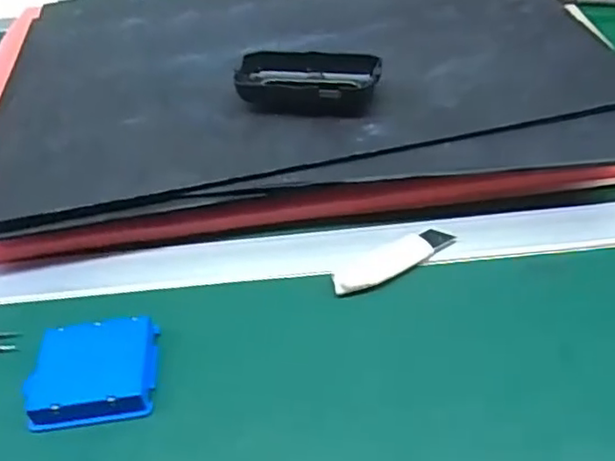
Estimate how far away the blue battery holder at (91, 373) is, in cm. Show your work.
Opposite edges: (24, 381), (156, 381)
Real size parallel to the image plane ≈ 7.7 cm
Size in pixels = 156 - 24 = 132 px
Focal length ≈ 640 px
Distance = focal length × real size / size in pixels = 640 × 7.7 / 132 = 37.3 cm
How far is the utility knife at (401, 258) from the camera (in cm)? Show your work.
Opposite edges: (335, 293), (451, 234)
Real size parallel to the image plane ≈ 8.5 cm
Size in pixels = √((451 - 335)² + (293 - 234)²) = 130 px
Distance = focal length × real size / size in pixels = 640 × 8.5 / 130 = 41.8 cm
